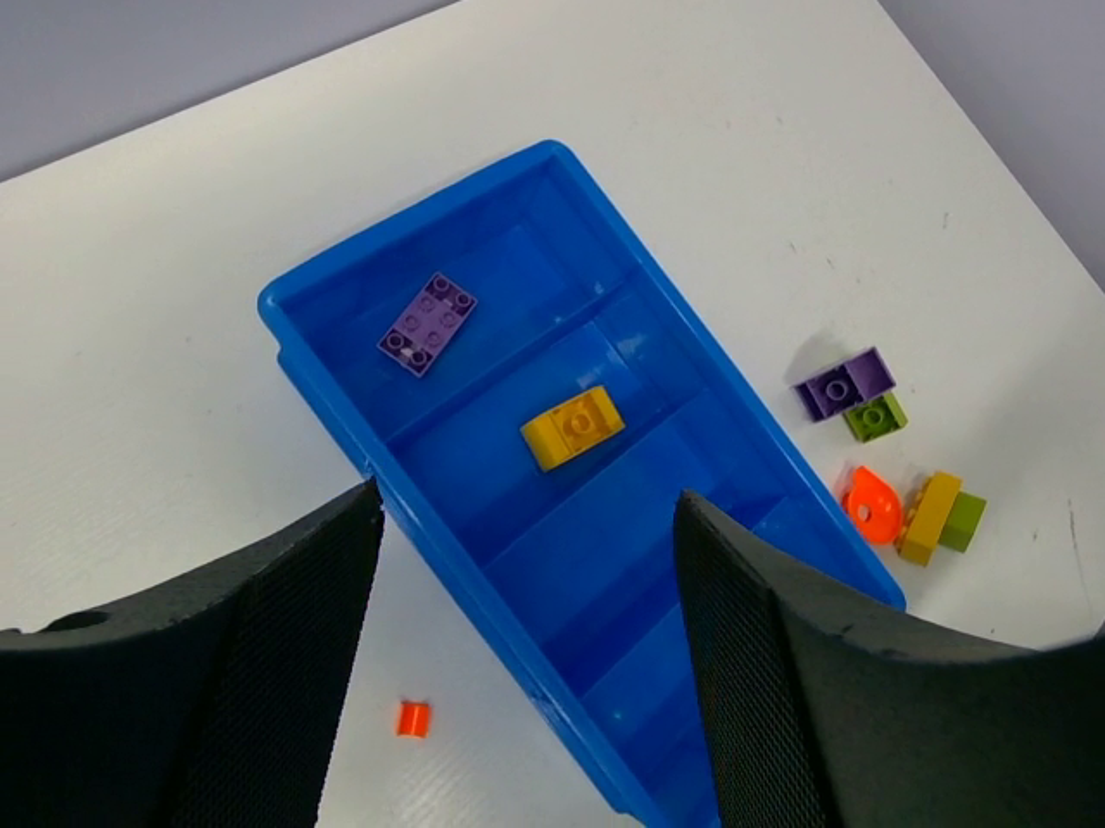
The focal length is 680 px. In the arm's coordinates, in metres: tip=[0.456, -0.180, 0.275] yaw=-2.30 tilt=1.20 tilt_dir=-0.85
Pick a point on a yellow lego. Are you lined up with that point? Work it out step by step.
Yellow lego: at (584, 421)
Going straight down, the gripper lands at: (407, 577)
Gap right in the image ≈ 0.100 m
Gap up in the image ≈ 0.097 m
Image right, in the arm's axes = (cos(yaw), sin(yaw)) = (cos(-2.30), sin(-2.30)) = (-0.666, -0.746)
Image up, in the arm's axes = (-sin(yaw), cos(yaw)) = (0.746, -0.666)
Move = gap right * image right + gap up * image up = 0.100 * (-0.666, -0.746) + 0.097 * (0.746, -0.666) = (0.006, -0.139) m
Goal = tip + move = (0.456, -0.180) + (0.006, -0.139) = (0.462, -0.319) m
Distance to move = sqrt(0.006^2 + (-0.139)^2) = 0.139 m
Lined up (within 0.02 m)? 0.139 >= 0.02, so no
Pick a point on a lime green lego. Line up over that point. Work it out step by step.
Lime green lego: at (881, 418)
Going straight down, the gripper lands at: (407, 577)
Gap right in the image ≈ 0.331 m
Gap up in the image ≈ 0.123 m
Image right, in the arm's axes = (cos(yaw), sin(yaw)) = (cos(-2.30), sin(-2.30)) = (-0.666, -0.746)
Image up, in the arm's axes = (-sin(yaw), cos(yaw)) = (0.746, -0.666)
Move = gap right * image right + gap up * image up = 0.331 * (-0.666, -0.746) + 0.123 * (0.746, -0.666) = (-0.129, -0.329) m
Goal = tip + move = (0.456, -0.180) + (-0.129, -0.329) = (0.327, -0.509) m
Distance to move = sqrt((-0.129)^2 + (-0.329)^2) = 0.353 m
Lined up to begin with (within 0.02 m)? 0.353 >= 0.02, so no
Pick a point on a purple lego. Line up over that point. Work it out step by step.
Purple lego: at (432, 319)
Going straight down, the gripper lands at: (407, 577)
Gap right in the image ≈ 0.001 m
Gap up in the image ≈ 0.150 m
Image right, in the arm's axes = (cos(yaw), sin(yaw)) = (cos(-2.30), sin(-2.30)) = (-0.666, -0.746)
Image up, in the arm's axes = (-sin(yaw), cos(yaw)) = (0.746, -0.666)
Move = gap right * image right + gap up * image up = 0.001 * (-0.666, -0.746) + 0.150 * (0.746, -0.666) = (0.111, -0.101) m
Goal = tip + move = (0.456, -0.180) + (0.111, -0.101) = (0.567, -0.281) m
Distance to move = sqrt(0.111^2 + (-0.101)^2) = 0.150 m
Lined up to begin with (within 0.02 m)? 0.150 >= 0.02, so no
